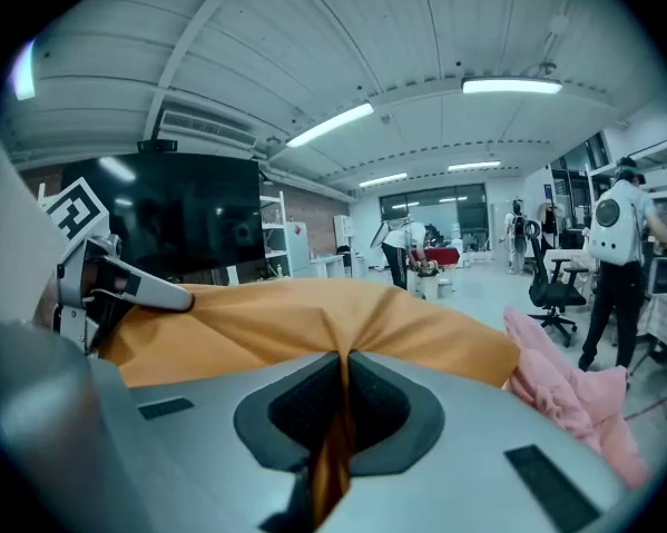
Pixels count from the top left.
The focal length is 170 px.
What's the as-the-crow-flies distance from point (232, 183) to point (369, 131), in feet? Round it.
8 feet
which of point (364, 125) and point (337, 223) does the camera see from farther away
Point (337, 223)
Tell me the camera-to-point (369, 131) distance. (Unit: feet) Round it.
8 feet
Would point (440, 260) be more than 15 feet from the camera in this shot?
Nope
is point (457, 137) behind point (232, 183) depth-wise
Yep
